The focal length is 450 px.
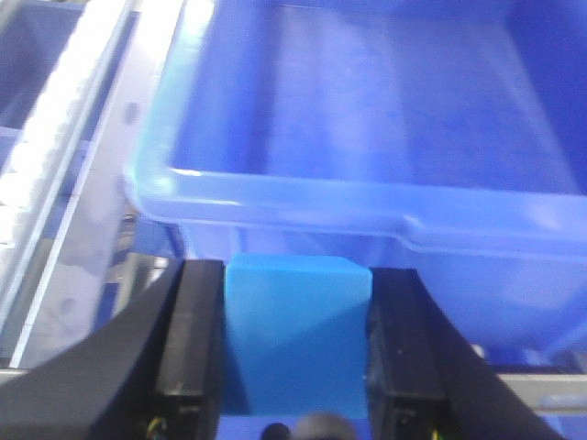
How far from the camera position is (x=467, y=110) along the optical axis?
1.554 ft

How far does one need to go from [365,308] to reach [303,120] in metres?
0.367

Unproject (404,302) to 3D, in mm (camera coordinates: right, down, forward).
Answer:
(26, 22, 97)

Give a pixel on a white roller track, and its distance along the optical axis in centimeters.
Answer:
(41, 147), 42.9 centimeters

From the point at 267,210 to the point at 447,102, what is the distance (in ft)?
1.192

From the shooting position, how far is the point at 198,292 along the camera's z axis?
0.328 ft

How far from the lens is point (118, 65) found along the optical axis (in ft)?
1.844

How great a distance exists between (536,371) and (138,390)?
12.69 inches

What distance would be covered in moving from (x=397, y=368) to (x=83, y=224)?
0.317 metres

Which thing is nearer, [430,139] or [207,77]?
[207,77]

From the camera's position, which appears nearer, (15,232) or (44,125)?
(15,232)

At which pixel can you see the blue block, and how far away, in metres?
[298,335], 0.101 metres

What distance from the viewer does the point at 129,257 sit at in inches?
13.26

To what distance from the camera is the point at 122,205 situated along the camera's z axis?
0.361 metres

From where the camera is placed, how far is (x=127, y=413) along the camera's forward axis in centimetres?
6.7

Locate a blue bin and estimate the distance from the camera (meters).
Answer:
(366,206), 0.184 meters

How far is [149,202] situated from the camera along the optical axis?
0.184 metres

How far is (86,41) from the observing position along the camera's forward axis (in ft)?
1.772

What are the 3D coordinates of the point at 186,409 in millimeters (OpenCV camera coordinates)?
(-16, 35, 76)

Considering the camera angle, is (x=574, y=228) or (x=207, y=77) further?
(x=207, y=77)
